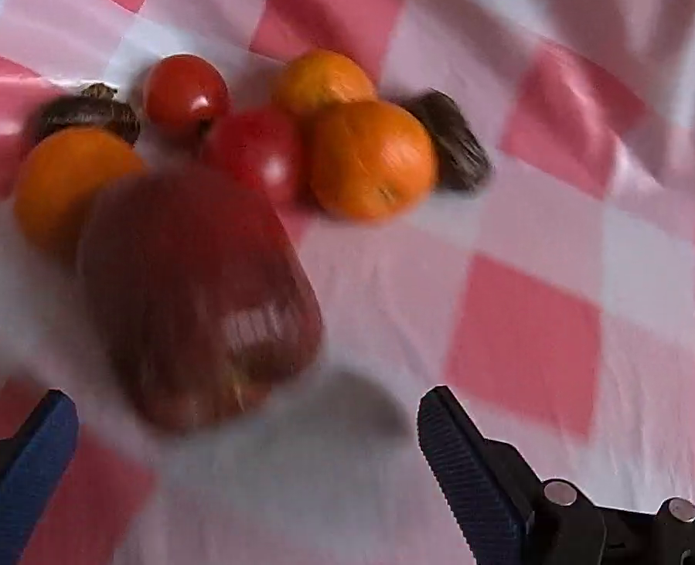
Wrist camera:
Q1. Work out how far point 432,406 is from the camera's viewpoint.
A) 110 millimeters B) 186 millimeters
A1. A) 110 millimeters

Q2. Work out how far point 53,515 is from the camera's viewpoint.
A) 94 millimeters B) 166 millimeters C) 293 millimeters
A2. A) 94 millimeters

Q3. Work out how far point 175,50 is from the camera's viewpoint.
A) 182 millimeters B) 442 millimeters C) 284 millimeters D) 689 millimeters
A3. A) 182 millimeters

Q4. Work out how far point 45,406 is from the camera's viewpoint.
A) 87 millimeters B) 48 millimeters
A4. A) 87 millimeters

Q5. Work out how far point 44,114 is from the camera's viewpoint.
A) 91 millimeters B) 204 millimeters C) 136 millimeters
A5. C) 136 millimeters

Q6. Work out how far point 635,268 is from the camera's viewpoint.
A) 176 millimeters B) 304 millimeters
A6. A) 176 millimeters

